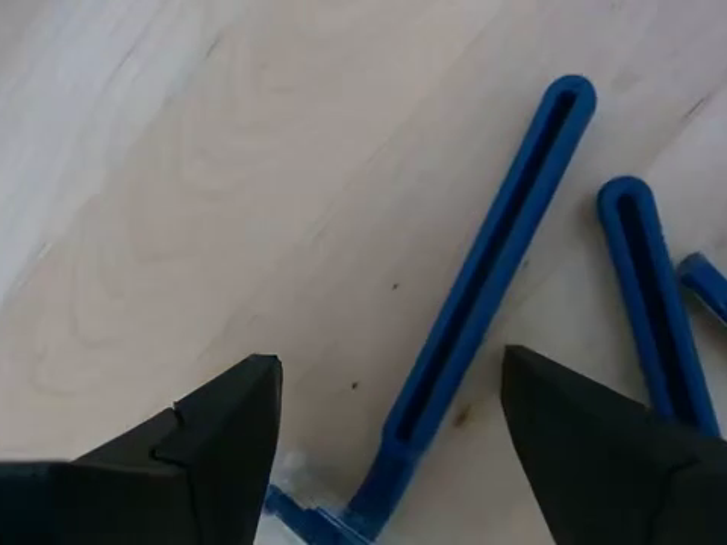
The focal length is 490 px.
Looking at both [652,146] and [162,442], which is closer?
[162,442]

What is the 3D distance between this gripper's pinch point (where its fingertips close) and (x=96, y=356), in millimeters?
68

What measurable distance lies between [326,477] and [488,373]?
4.1 centimetres

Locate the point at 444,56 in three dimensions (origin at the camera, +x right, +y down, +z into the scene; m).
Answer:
(0.016, -0.044, 0.100)

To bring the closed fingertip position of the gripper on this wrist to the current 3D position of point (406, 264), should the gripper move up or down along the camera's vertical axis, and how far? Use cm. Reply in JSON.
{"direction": "up", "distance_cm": 2.2}

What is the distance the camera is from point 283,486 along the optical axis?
0.348 ft

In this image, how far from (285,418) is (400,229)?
4.8 centimetres

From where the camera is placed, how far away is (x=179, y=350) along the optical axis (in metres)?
0.108

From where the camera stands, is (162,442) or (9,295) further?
(9,295)

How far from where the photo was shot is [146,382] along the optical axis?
109 mm

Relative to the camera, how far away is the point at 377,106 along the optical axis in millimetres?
102

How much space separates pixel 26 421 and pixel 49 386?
0.011 meters

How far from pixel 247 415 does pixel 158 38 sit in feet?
0.279

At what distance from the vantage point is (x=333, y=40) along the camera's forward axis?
0.337 feet

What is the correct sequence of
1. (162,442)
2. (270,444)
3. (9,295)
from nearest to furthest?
(162,442)
(270,444)
(9,295)

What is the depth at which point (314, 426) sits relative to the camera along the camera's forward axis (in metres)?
0.105

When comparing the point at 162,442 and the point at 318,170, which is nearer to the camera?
the point at 162,442

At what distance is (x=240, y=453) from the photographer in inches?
2.93

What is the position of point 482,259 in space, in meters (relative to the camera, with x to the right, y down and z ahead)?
(0.023, -0.003, 0.097)

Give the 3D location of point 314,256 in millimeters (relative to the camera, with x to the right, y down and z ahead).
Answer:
(-11, -3, 104)

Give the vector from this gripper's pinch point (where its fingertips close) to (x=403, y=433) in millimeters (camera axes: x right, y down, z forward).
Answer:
(2, 13, -9)

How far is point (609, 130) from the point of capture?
0.097m

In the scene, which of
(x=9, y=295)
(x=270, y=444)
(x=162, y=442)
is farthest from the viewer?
(x=9, y=295)

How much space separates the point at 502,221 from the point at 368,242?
0.027 meters

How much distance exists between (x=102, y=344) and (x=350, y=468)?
6.3 cm

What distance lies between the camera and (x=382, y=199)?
10.2cm

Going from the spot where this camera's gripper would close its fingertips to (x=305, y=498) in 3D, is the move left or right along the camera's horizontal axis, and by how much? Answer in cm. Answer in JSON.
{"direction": "left", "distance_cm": 1.9}
